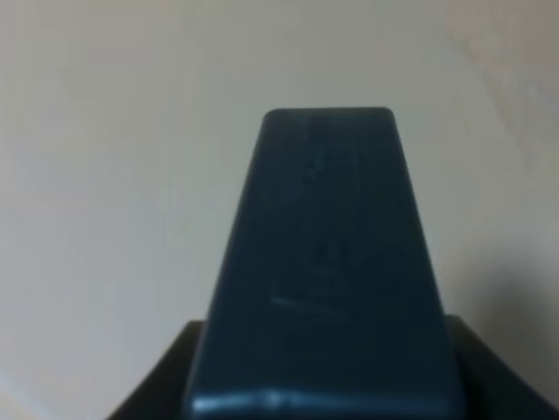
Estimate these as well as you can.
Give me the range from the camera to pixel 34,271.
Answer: 328 mm
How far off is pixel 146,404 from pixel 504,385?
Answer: 45 mm
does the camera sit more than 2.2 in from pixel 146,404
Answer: yes
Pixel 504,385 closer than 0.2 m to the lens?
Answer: yes
